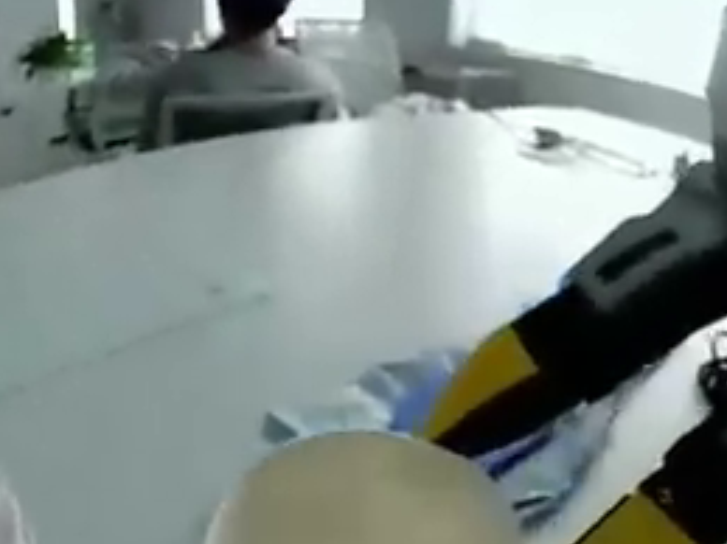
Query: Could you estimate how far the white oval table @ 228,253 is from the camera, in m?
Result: About 0.554m from the camera.
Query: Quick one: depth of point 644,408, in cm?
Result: It's roughly 35.4cm from the lens.
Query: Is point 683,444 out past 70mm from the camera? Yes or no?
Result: yes
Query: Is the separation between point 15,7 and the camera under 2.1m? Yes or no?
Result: no
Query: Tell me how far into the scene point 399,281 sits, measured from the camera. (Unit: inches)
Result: Point 399,281 sits about 20.0in away.
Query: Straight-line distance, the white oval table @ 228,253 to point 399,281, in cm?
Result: I'd say 16.6cm.
